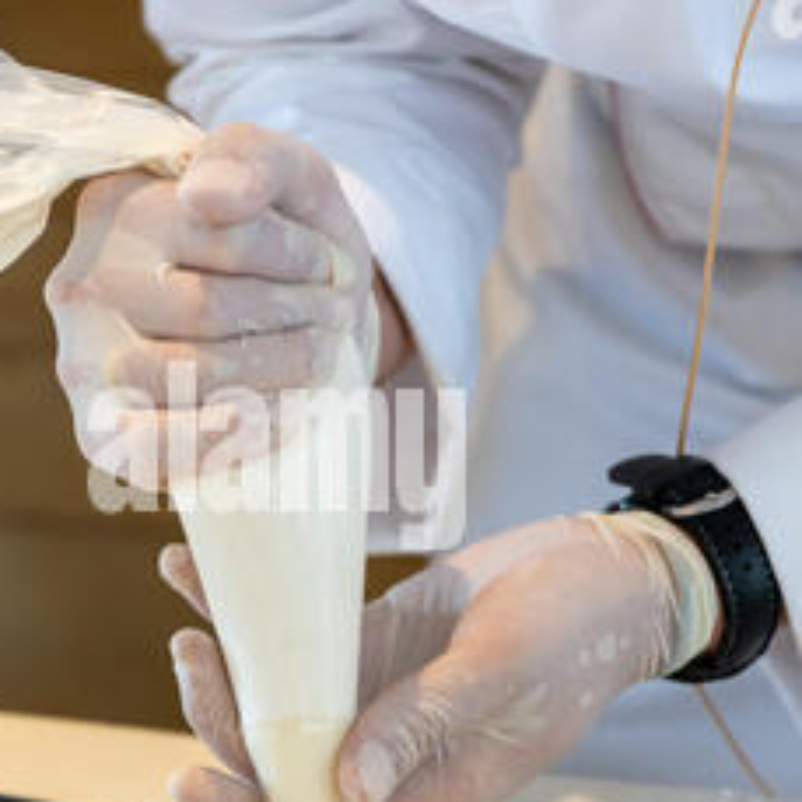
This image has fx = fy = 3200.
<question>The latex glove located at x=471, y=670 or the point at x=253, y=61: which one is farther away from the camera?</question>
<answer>point at x=253, y=61</answer>
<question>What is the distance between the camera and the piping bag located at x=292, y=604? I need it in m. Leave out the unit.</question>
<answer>0.990</answer>
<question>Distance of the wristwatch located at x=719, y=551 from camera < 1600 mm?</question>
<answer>yes</answer>
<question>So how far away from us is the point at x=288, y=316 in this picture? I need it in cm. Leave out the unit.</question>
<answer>102.1</answer>
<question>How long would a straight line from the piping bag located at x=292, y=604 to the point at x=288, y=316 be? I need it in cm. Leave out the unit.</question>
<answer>9.6</answer>
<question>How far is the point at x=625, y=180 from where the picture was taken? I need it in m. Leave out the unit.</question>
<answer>1.276</answer>
